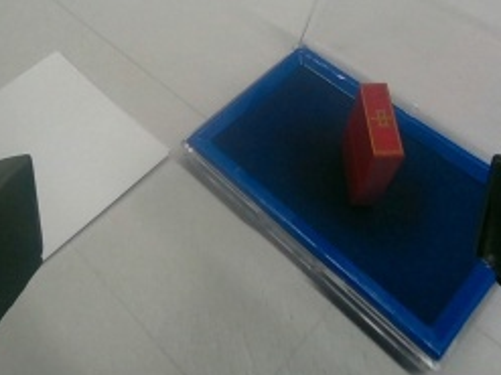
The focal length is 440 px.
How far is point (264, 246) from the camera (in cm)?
19.4
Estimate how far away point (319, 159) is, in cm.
19.7
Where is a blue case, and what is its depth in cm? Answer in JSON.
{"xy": [295, 153], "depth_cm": 20.0}
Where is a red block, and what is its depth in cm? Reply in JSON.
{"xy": [372, 142], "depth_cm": 15.1}
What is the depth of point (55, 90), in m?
0.251
